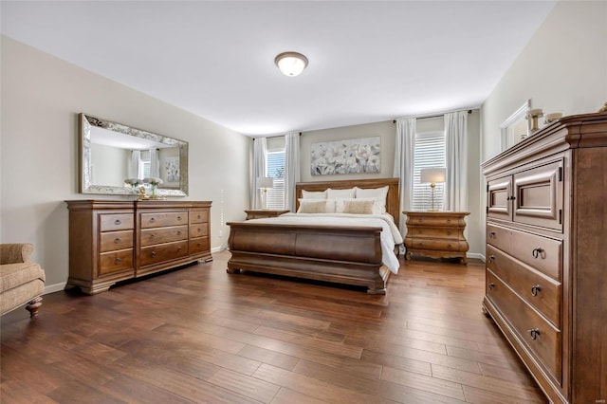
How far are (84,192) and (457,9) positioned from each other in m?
4.21

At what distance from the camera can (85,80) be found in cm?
301

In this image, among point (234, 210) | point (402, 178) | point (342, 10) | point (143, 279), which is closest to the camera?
point (342, 10)

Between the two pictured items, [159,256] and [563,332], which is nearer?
[563,332]

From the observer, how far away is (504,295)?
1707 mm

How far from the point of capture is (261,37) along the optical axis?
2.42m

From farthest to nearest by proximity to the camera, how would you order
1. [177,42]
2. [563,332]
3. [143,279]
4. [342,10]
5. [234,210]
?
[234,210] > [143,279] > [177,42] > [342,10] > [563,332]

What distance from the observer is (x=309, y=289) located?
277 centimetres

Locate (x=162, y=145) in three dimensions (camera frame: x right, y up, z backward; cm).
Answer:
(-221, 88, -397)

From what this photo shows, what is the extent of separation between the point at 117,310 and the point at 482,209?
16.3ft

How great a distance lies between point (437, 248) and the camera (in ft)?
13.2

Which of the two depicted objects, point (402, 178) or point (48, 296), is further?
point (402, 178)

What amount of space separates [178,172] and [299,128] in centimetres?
254

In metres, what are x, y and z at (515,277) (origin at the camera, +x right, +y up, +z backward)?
(1.28, -0.46, -1.53)

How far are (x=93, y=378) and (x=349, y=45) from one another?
3.22 meters

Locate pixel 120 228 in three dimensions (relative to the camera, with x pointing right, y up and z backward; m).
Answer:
(-2.13, -0.30, -2.96)

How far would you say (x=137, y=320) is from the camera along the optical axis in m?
2.06

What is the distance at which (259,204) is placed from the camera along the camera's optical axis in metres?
5.98

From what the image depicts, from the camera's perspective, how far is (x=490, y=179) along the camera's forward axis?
2.05 metres

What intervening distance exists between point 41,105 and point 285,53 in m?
2.63

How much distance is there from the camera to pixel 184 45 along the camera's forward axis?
2543 millimetres

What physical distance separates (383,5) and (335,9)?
39cm

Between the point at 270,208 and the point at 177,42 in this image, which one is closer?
the point at 177,42
